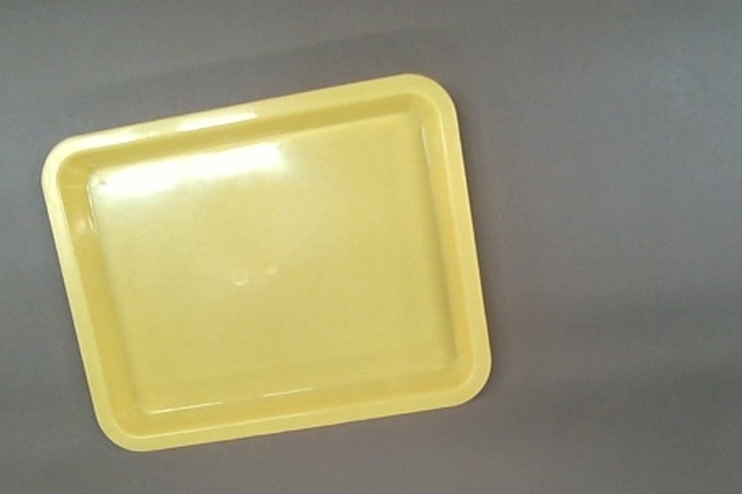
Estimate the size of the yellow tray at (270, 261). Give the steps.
Actual size: about 33.5 cm
Opposite edges: (69, 300), (474, 232)
Size in pixels = sqrt((474 - 69)^2 + (300 - 232)^2) = 411 px
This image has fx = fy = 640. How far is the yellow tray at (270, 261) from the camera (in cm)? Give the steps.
Distance = focal length * actual size / size in pixels = 640 * 33.5 / 411 = 52.2 cm
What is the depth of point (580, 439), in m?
0.545
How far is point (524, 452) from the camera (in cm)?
54.9
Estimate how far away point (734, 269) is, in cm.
51.8
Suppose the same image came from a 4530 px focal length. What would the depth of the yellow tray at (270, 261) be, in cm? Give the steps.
Distance = focal length * actual size / size in pixels = 4530 * 33.5 / 411 = 369.2 cm
